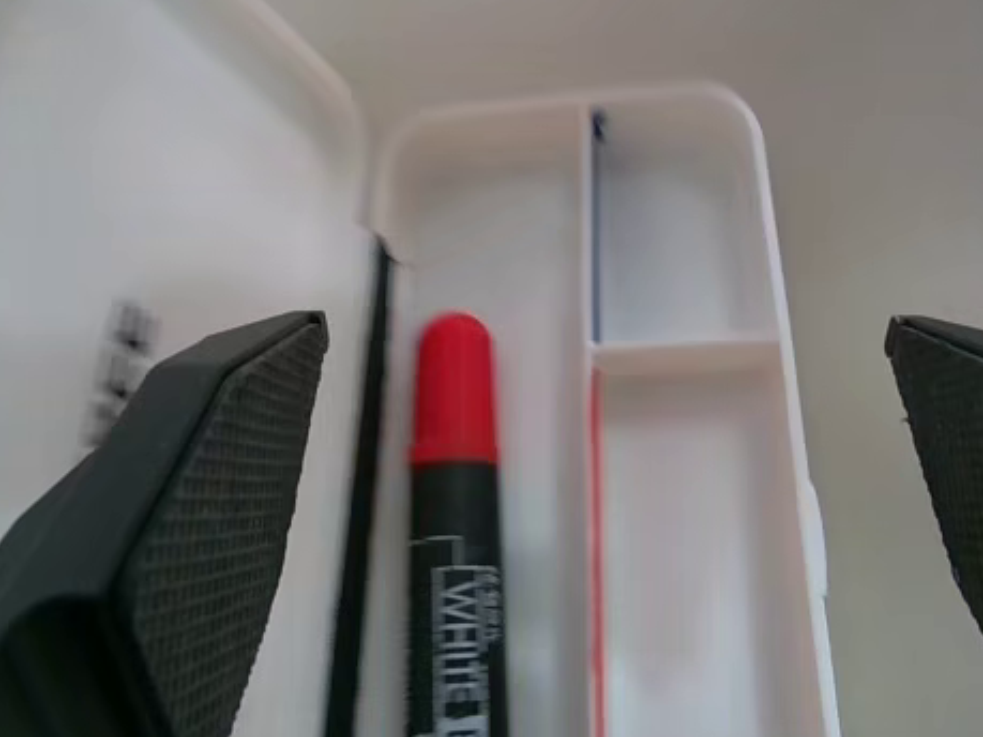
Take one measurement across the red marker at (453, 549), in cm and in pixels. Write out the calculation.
True span ≈ 1.6 cm
Opposite edges: (410, 549), (500, 549)
Apparent span = 500 - 410 = 90 px
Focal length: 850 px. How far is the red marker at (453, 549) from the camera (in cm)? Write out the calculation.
Depth = focal length · true span / apparent span = 850 · 1.6 / 90 = 15.1 cm
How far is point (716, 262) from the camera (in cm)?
17.2
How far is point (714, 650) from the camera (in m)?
0.144
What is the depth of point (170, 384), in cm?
7.2
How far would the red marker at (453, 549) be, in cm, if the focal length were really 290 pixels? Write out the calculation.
Depth = focal length · true span / apparent span = 290 · 1.6 / 90 = 5.2 cm
